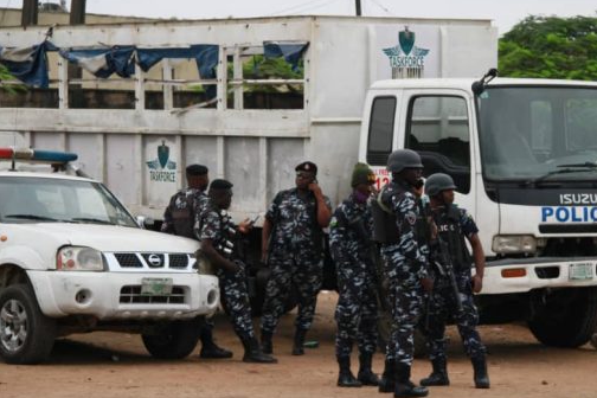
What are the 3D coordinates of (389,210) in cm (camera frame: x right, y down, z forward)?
(62, 8, 1035)

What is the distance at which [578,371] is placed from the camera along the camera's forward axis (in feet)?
42.3

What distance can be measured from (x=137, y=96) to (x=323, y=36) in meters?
2.74

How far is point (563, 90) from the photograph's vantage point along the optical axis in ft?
44.0

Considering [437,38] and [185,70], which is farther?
[185,70]

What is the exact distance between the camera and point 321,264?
13673 mm

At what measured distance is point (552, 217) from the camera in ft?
42.4

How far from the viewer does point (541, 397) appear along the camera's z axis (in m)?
10.7

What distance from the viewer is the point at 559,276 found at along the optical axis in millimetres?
12961

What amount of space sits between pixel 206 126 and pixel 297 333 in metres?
2.47

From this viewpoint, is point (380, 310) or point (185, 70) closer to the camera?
point (380, 310)

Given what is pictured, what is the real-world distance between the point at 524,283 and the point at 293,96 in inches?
136

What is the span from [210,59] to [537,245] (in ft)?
13.4

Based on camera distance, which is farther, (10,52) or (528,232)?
(10,52)

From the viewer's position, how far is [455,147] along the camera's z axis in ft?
42.9

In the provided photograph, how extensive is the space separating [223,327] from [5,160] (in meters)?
3.43

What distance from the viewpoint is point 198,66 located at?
1534 cm

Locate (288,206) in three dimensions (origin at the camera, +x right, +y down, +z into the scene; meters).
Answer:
(-0.09, 0.07, 13.51)

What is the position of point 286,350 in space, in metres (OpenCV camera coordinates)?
(-0.12, 1.44, 14.45)

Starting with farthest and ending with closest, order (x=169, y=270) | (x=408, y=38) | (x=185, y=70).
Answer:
1. (x=185, y=70)
2. (x=408, y=38)
3. (x=169, y=270)

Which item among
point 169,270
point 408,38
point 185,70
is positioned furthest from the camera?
point 185,70

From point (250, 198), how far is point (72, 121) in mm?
3118

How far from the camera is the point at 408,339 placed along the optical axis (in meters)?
10.4
